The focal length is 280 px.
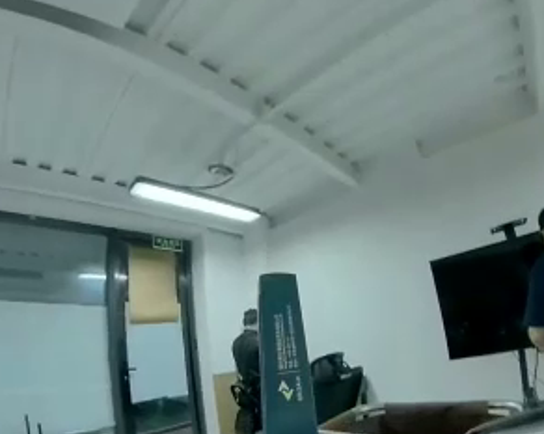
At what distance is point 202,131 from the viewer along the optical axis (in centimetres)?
235.0

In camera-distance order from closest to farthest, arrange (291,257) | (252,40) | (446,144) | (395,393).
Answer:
(252,40) → (395,393) → (446,144) → (291,257)

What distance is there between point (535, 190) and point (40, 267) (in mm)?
4612

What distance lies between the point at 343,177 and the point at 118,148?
2.170 meters

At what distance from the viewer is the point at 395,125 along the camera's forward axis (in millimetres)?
2585

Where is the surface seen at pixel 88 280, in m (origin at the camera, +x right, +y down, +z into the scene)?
(-1.907, 0.561, 2.615)

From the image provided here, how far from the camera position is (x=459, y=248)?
89.61 inches

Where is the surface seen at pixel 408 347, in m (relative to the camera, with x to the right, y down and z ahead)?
(1.304, 1.185, 2.265)

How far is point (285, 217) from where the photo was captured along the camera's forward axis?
12.657ft

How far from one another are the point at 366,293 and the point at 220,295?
66.88 inches

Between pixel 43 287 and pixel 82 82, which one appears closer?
pixel 82 82

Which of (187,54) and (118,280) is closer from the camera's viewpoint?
(187,54)

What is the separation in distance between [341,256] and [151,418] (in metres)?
2.763

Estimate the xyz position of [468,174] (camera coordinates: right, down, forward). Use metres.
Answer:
(1.864, -0.505, 2.428)

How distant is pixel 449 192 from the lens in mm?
2503

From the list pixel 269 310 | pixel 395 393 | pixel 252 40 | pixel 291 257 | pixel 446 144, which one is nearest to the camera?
pixel 269 310

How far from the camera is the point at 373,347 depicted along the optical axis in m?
2.504

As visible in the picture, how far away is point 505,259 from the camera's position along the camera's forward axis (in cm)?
182.0

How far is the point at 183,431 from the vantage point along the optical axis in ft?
8.167

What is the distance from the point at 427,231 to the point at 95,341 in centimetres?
347.0

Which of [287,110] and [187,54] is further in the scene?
[287,110]

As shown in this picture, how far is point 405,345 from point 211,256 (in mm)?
2430

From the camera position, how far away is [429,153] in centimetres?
275.7
